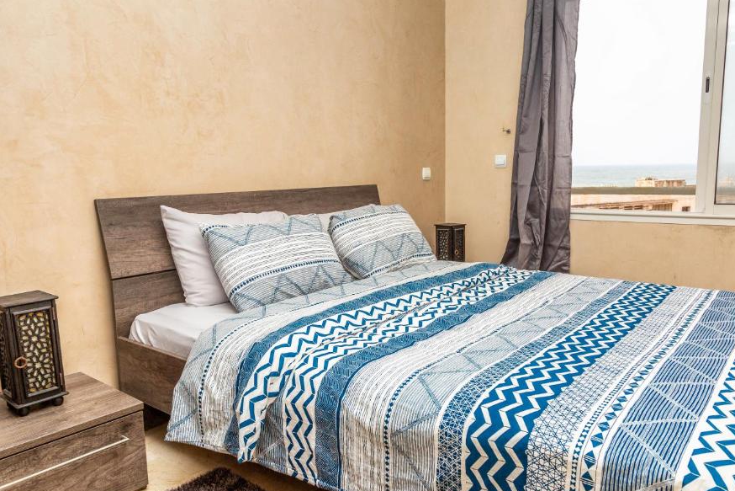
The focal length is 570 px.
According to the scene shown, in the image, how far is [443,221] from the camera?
14.3 feet

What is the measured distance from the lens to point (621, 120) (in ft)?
11.9

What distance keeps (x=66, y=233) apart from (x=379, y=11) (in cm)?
232

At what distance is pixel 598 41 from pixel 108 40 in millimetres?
2894

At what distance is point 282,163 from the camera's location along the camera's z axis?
10.1 feet

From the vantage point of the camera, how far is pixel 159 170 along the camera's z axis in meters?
2.54

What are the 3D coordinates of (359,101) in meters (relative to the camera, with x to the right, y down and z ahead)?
(-0.05, -0.88, 3.54)

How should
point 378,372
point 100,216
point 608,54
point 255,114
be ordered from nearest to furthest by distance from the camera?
1. point 378,372
2. point 100,216
3. point 255,114
4. point 608,54

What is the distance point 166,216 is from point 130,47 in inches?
27.7

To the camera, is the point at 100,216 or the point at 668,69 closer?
the point at 100,216

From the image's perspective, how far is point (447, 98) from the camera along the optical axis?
13.9 ft

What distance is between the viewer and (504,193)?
4.03 meters

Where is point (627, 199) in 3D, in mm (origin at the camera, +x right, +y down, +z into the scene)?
(1666, -295, 3662)

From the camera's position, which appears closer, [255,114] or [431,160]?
[255,114]

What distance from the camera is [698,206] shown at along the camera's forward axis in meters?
3.35

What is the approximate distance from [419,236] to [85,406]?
71.1 inches

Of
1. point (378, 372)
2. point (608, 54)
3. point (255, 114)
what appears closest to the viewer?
point (378, 372)

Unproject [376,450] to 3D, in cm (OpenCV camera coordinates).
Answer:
(2, 54, 150)

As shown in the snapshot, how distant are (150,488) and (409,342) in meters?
1.04

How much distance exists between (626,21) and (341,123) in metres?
1.88

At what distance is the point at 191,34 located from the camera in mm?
2611

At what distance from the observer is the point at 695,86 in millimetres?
3323

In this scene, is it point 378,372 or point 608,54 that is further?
point 608,54
